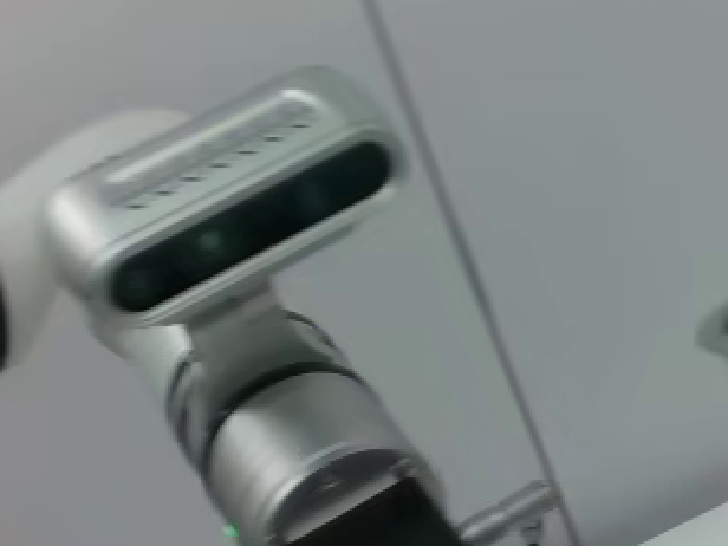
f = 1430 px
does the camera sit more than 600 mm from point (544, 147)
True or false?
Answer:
true
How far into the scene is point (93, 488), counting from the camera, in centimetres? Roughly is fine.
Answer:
The depth is 77 cm.
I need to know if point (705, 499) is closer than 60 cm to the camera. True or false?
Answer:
false
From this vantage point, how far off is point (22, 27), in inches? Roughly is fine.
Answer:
Estimated at 29 in.
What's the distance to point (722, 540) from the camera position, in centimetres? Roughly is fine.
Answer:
Looks like 76 cm.
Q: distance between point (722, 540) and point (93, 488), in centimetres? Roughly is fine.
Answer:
My estimate is 34 cm.
